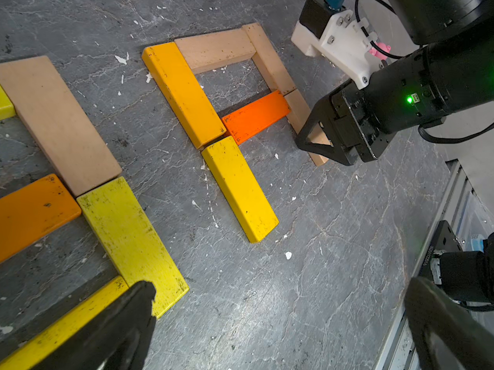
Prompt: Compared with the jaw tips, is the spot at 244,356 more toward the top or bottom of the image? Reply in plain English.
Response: The spot at 244,356 is closer to the bottom edge than the jaw tips.

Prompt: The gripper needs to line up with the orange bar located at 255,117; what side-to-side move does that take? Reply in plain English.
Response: I'd say 2.7 cm to the left.

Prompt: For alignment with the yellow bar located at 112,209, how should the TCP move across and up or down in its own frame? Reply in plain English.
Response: It's 11.1 cm to the left and 2.1 cm down in the gripper's frame.

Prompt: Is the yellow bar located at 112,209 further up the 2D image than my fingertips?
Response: Yes.

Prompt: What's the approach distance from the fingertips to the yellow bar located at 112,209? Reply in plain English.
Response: Something like 7.5 cm.

